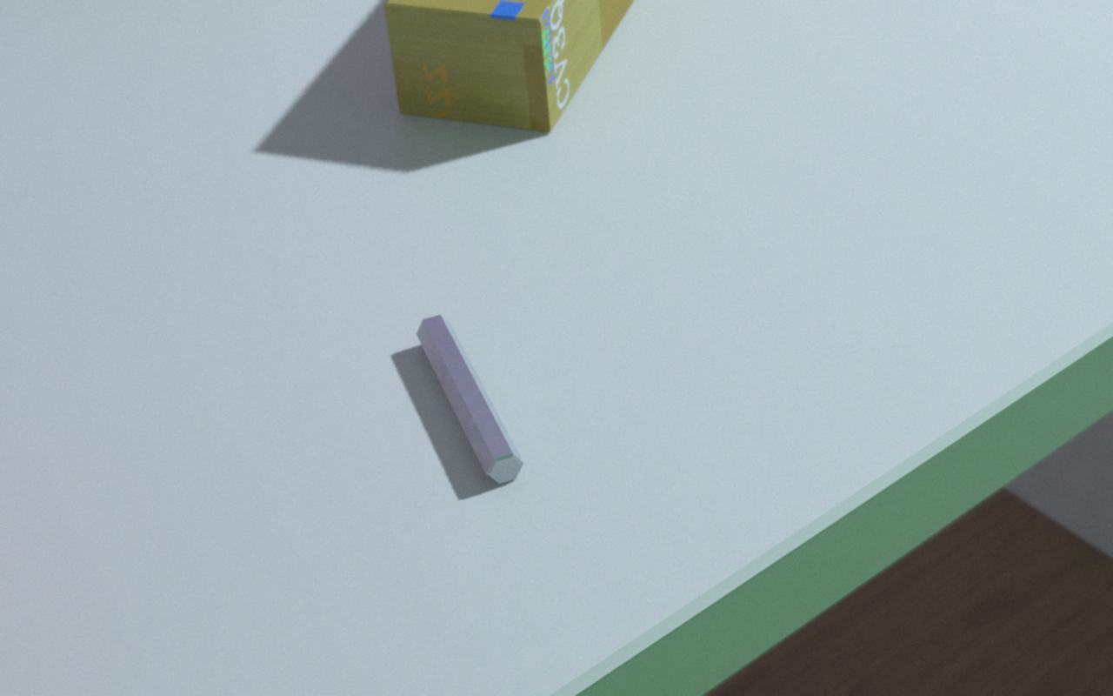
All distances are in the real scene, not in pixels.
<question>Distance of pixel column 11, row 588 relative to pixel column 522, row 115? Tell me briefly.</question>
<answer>Somewhere around 8.0 in.</answer>
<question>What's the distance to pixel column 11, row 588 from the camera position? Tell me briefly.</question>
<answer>Roughly 16.0 in from the viewpoint.</answer>
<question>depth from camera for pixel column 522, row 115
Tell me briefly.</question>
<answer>21.0 in from the camera.</answer>
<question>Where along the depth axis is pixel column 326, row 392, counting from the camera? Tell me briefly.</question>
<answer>Roughly 17.8 in from the viewpoint.</answer>
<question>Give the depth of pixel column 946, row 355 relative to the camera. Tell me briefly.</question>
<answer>17.5 in.</answer>
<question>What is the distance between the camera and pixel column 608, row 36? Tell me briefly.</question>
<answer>I'd estimate 22.4 in.</answer>
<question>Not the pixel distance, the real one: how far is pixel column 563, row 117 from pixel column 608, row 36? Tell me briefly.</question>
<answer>roughly 1.7 in</answer>
